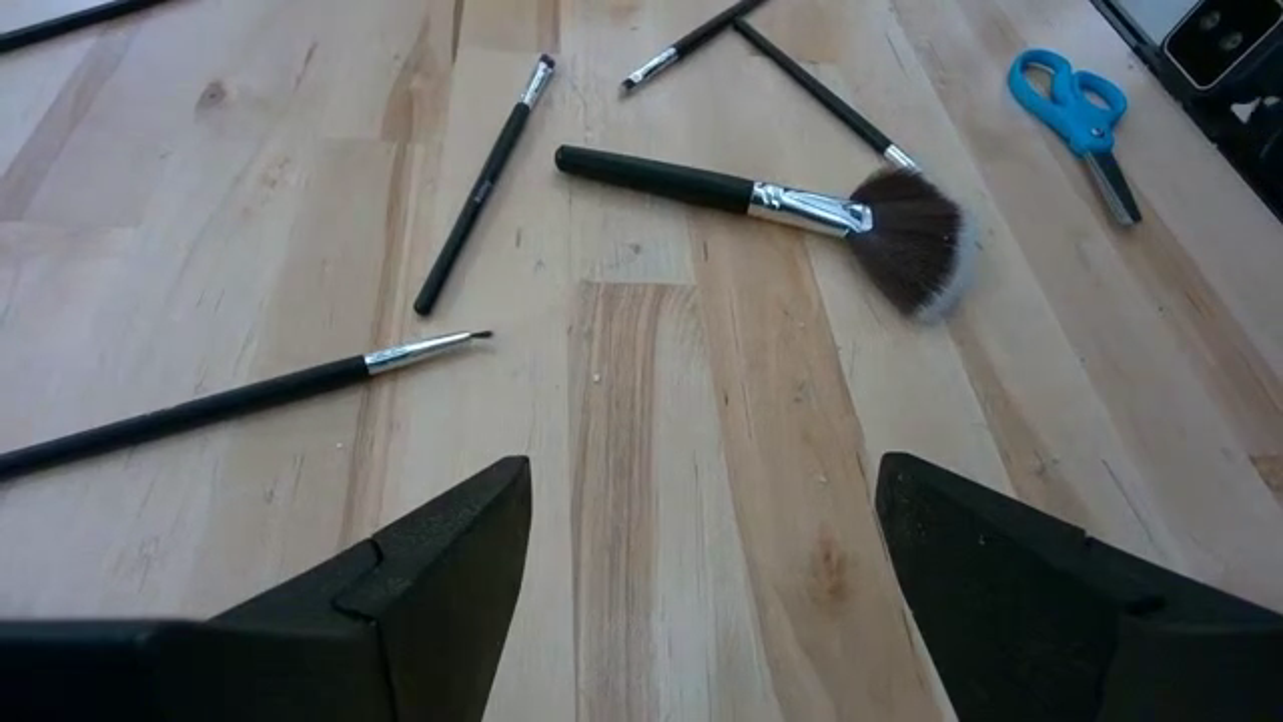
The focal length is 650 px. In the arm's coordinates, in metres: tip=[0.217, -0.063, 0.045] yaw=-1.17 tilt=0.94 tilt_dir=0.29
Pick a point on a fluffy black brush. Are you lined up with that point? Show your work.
Fluffy black brush: pixel (913, 231)
Spot straight below the gripper: (654, 578)
Offset right in the picture ≈ 0.089 m
Offset up in the picture ≈ 0.119 m
Picture right, in the arm's axes = (cos(yaw), sin(yaw)) = (cos(-1.17), sin(-1.17)) = (0.390, -0.921)
Picture up, in the arm's axes = (-sin(yaw), cos(yaw)) = (0.921, 0.390)
Move = offset right × picture right + offset up × picture up = 0.089 × (0.390, -0.921) + 0.119 × (0.921, 0.390) = (0.144, -0.036) m
Target = tip + move = (0.217, -0.063) + (0.144, -0.036) = (0.361, -0.099) m
Length of the move = √(0.144² + (-0.036)²) = 0.148 m
Lined up (within 0.02 m)? 0.148 ≥ 0.02, so no
